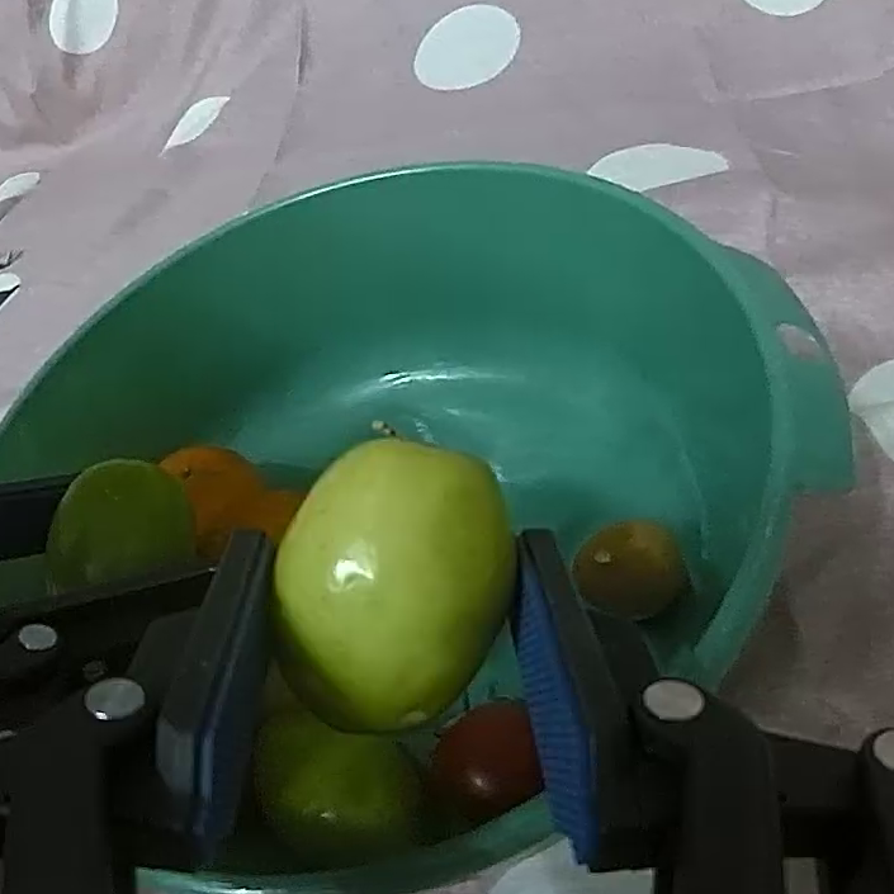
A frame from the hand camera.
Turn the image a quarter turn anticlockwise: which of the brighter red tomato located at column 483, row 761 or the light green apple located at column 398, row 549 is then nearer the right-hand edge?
the brighter red tomato
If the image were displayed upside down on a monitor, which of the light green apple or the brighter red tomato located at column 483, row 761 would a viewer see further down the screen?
the light green apple
